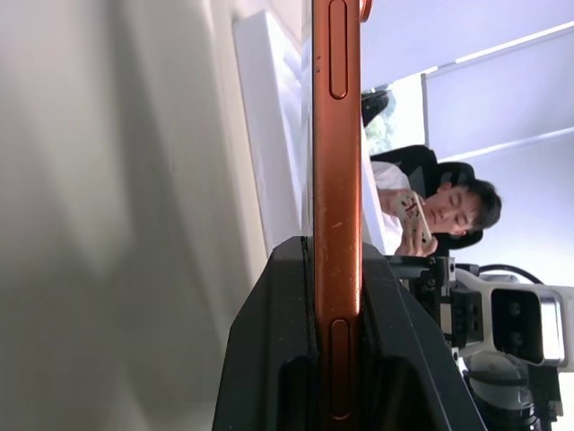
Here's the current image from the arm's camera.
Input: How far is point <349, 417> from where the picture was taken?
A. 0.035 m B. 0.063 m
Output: B.
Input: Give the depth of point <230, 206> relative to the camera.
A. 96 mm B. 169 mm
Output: B.
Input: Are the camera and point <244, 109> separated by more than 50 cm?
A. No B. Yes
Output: A.
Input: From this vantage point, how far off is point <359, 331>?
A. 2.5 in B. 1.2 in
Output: A.
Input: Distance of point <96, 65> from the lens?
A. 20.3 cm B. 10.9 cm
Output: B.
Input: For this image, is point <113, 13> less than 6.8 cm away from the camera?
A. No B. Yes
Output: A.
